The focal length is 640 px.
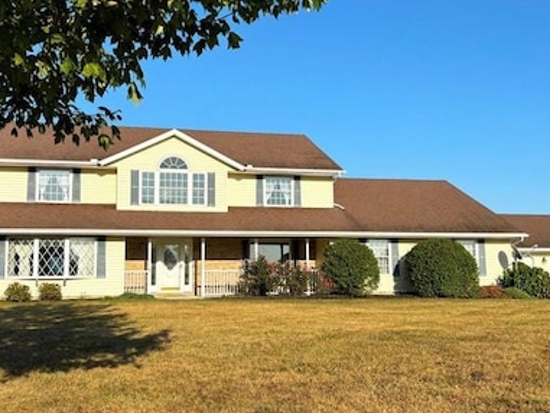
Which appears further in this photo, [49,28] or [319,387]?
[319,387]

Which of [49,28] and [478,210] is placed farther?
[478,210]

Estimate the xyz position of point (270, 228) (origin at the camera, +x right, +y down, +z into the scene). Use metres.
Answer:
(-0.17, 0.83, 23.73)

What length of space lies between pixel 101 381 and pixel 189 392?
1.36 meters

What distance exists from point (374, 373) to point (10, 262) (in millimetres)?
17170

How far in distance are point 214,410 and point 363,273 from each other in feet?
56.0

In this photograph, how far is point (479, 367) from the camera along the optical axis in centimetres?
889

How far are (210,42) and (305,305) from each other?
14416mm

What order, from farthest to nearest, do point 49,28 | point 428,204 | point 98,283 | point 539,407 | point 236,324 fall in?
1. point 428,204
2. point 98,283
3. point 236,324
4. point 539,407
5. point 49,28

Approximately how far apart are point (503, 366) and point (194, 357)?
4.50 meters

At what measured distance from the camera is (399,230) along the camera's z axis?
83.1ft

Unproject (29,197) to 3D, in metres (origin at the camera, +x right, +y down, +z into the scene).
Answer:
(-9.01, -0.34, 23.44)

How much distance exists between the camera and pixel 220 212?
81.1 feet

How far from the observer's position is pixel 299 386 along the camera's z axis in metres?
7.78

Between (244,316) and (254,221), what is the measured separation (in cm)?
884

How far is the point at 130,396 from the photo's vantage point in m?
7.35

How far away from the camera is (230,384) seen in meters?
7.91

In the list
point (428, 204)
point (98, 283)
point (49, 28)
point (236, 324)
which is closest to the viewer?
point (49, 28)

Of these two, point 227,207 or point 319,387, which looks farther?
point 227,207

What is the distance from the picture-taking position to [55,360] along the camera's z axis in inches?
393

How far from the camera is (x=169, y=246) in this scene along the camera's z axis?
24827 mm

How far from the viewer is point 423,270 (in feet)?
78.6

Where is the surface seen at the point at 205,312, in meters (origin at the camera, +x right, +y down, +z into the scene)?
(-1.80, 2.75, 16.67)
